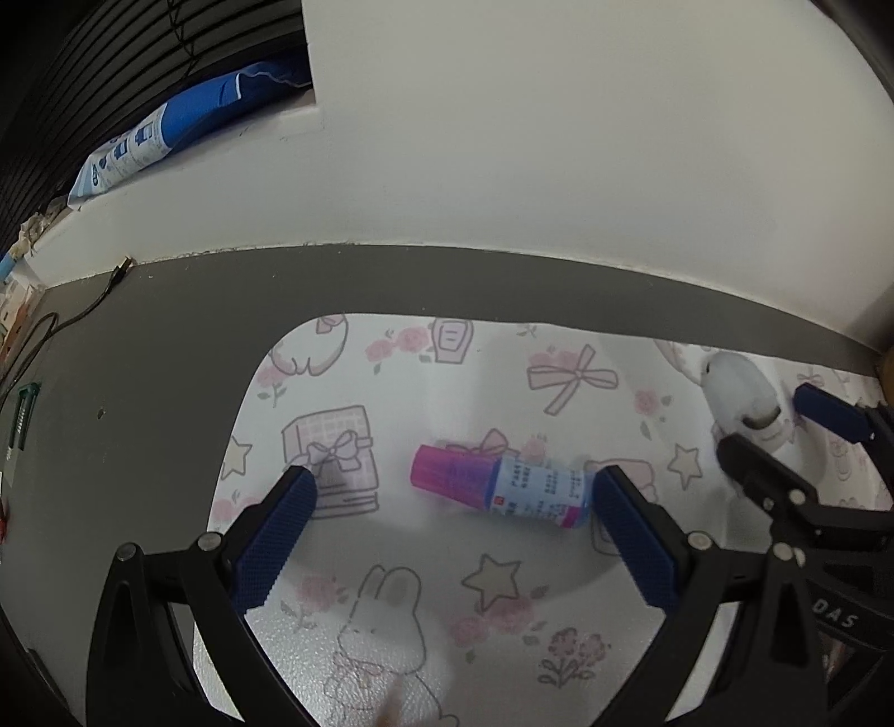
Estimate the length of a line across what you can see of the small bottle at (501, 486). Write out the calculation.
True span ≈ 1.8 cm
Edges: (496, 512), (507, 456)
Apparent span = sqrt((507 - 496)^2 + (512 - 456)^2) = 57 px
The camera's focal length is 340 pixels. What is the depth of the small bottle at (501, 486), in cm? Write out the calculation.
Depth = focal length * true span / apparent span = 340 * 1.8 / 57 = 10.7 cm
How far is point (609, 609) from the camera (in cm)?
8.9
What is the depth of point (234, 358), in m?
0.145
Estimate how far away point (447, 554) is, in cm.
10.3
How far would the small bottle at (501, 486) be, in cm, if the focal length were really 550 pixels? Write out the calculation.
Depth = focal length * true span / apparent span = 550 * 1.8 / 57 = 17.4 cm
